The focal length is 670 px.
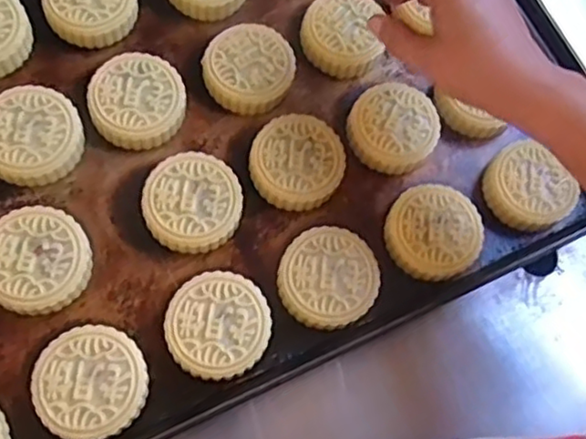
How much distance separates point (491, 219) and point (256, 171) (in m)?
0.193

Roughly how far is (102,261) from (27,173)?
0.266 ft

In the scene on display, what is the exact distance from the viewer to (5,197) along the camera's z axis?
0.485 metres

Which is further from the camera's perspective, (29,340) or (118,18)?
(118,18)

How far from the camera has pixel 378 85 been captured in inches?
21.16

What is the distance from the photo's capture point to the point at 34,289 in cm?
44.3

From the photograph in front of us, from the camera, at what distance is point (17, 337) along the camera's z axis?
1.485ft

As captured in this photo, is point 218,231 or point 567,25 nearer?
point 218,231

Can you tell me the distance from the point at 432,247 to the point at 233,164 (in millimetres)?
162

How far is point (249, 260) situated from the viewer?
495 mm

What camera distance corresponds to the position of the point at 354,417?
0.511 metres

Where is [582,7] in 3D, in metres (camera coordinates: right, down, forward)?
(0.250, -0.183, 0.571)

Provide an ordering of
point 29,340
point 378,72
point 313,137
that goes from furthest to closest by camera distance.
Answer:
1. point 378,72
2. point 313,137
3. point 29,340

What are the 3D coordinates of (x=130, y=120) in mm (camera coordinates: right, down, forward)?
(-120, -73, 495)

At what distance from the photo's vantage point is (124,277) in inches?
18.84

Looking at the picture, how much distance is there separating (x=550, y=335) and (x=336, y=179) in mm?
216

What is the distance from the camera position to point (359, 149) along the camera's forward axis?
1.720 feet

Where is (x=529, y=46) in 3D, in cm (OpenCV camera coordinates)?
(14.9, -10.9, 41.9)

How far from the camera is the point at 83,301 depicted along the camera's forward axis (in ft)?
1.533

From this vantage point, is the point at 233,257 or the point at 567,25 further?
the point at 567,25

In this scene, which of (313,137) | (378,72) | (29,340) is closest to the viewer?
(29,340)

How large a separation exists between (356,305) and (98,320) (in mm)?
179

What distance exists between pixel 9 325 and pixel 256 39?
281mm
